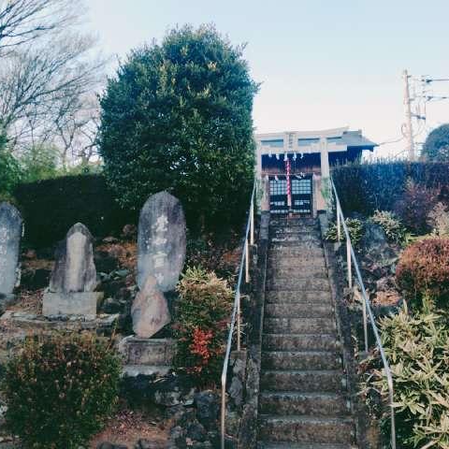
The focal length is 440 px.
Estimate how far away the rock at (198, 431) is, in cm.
521.5
